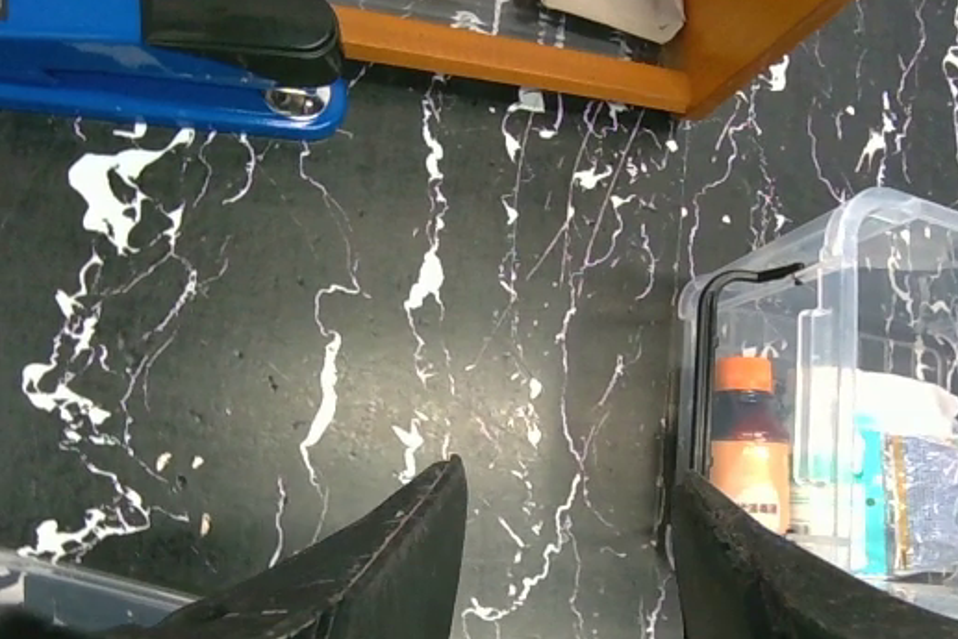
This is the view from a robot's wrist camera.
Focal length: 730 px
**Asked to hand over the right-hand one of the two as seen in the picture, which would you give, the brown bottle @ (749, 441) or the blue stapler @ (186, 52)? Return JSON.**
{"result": "the brown bottle"}

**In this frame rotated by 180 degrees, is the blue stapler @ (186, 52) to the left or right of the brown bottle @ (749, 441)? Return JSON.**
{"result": "right"}

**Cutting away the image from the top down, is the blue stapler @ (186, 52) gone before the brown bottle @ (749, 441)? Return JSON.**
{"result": "yes"}

